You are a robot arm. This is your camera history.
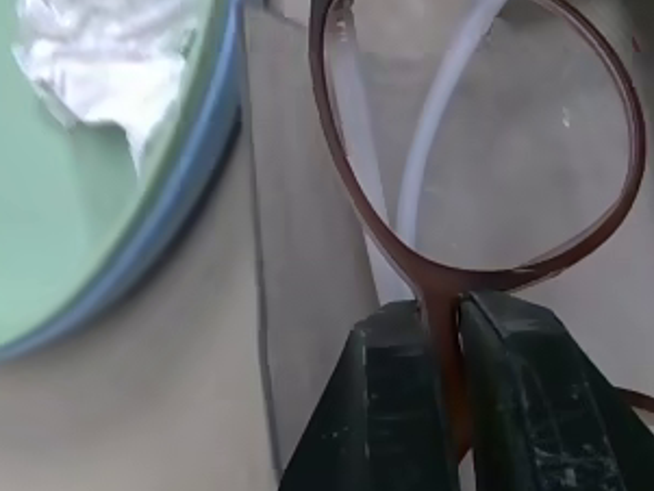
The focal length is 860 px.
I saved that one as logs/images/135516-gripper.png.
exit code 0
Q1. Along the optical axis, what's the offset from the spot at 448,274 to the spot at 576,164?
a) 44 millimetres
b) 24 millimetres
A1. a) 44 millimetres

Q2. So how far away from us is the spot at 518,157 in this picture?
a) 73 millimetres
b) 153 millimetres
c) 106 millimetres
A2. b) 153 millimetres

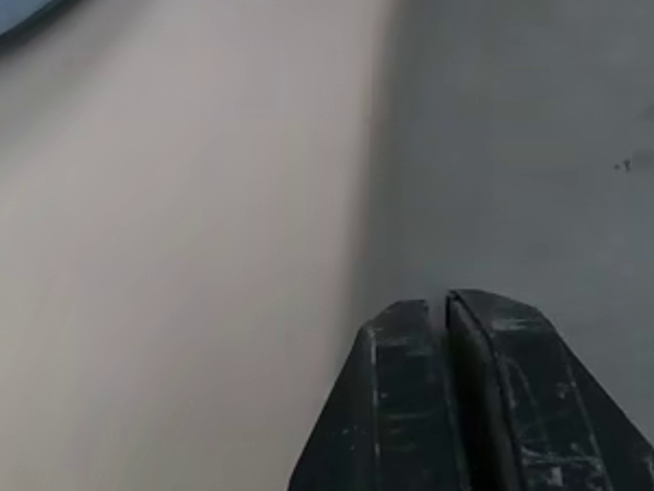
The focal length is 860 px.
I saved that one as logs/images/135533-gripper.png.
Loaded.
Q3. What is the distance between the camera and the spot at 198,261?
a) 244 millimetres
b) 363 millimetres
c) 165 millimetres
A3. c) 165 millimetres

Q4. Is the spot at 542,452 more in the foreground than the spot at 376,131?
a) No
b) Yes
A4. b) Yes

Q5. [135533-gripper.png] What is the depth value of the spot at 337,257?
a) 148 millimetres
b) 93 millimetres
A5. a) 148 millimetres

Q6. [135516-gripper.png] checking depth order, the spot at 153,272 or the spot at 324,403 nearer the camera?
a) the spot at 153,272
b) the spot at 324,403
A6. b) the spot at 324,403

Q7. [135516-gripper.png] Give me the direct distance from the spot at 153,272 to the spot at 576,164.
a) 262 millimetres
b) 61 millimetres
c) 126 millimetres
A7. c) 126 millimetres

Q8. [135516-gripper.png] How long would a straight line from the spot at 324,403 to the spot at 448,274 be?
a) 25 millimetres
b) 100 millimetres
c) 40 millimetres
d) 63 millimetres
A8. c) 40 millimetres

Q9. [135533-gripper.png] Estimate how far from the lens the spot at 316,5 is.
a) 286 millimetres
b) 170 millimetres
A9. b) 170 millimetres

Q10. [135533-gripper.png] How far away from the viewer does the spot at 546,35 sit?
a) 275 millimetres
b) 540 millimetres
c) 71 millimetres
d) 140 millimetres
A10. d) 140 millimetres

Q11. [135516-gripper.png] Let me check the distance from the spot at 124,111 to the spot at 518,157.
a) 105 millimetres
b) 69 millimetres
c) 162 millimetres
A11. a) 105 millimetres

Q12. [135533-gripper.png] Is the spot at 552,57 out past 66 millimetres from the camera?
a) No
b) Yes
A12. b) Yes

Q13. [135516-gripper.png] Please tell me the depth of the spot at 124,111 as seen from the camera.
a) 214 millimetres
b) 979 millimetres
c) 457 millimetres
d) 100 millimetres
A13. a) 214 millimetres

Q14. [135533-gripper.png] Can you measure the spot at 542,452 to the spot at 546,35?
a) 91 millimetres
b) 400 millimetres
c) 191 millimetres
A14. a) 91 millimetres

